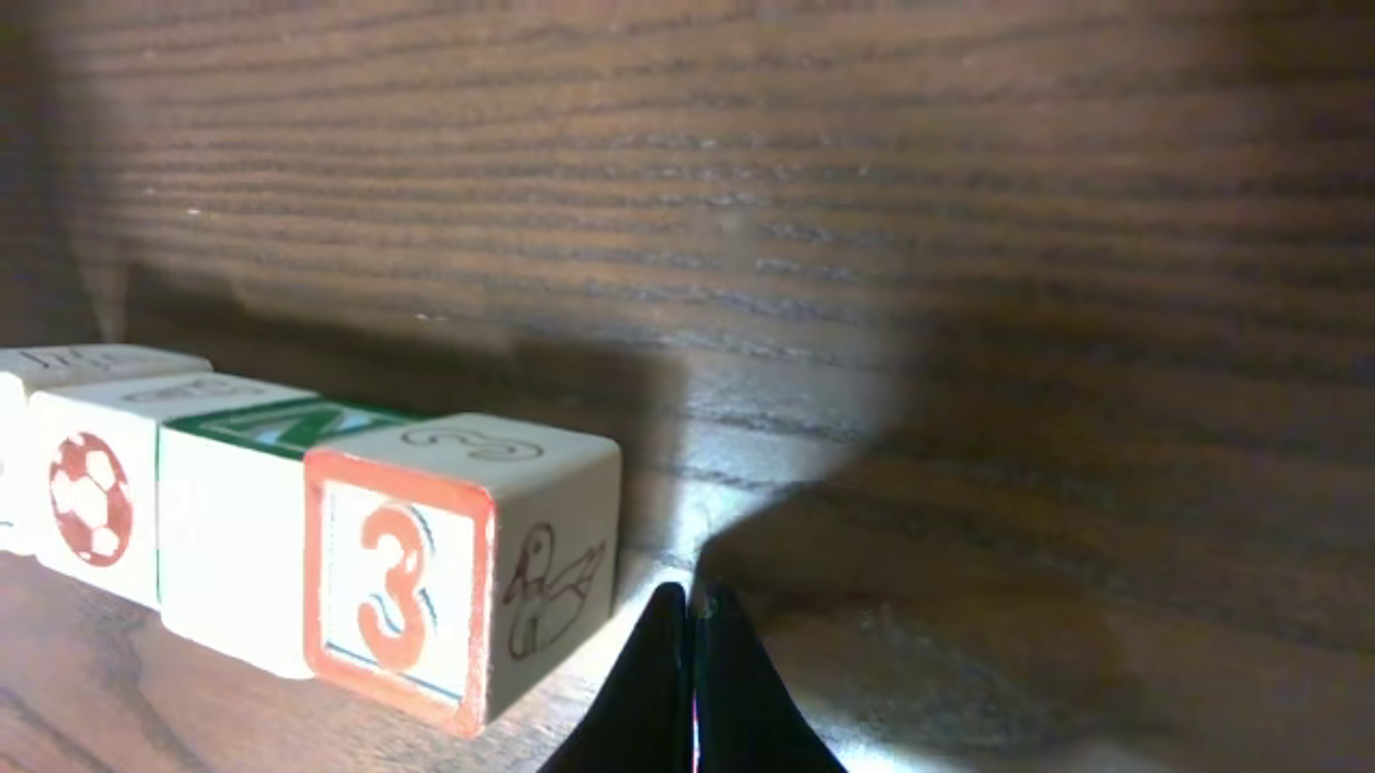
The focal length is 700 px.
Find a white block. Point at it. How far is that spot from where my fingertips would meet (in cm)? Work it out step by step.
Where the fingertips would meet: at (679, 639), depth ≈ 9.5 cm
White block: at (460, 503), depth ≈ 7.5 cm
Forward = object depth − fingertip depth = 7.5 − 9.5 = -2.0 cm
Right of the fingertips ≈ -2.4 cm
Down from the fingertips ≈ -2.2 cm
Distance = √(forward² + right² + down²) = √((-2.0)² + (-2.4)² + (-2.2)²) = 3.8 cm
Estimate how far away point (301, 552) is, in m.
0.085
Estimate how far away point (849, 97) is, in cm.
8.6
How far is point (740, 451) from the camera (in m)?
0.096
